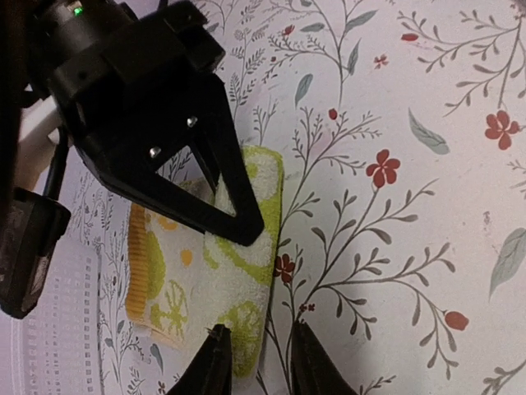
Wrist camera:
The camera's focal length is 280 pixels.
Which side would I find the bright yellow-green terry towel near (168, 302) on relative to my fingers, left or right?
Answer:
Left
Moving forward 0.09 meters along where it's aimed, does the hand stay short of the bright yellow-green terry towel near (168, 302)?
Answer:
No
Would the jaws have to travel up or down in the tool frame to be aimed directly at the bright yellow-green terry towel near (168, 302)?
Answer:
Down
